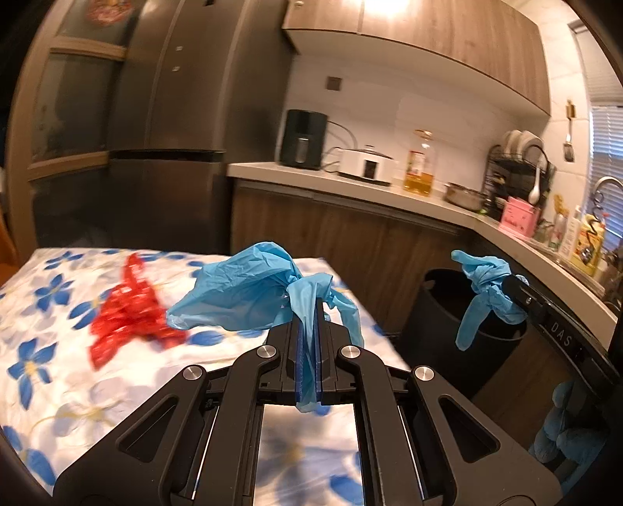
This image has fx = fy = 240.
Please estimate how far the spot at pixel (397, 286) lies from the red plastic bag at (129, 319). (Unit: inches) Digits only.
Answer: 35.7
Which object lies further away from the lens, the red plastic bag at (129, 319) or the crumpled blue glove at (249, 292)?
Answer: red plastic bag
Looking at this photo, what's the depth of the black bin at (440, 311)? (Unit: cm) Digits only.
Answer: 27.7
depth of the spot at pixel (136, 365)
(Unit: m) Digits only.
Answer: 0.181
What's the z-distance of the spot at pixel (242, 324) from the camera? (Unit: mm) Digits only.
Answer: 129
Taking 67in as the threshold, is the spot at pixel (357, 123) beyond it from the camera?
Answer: no
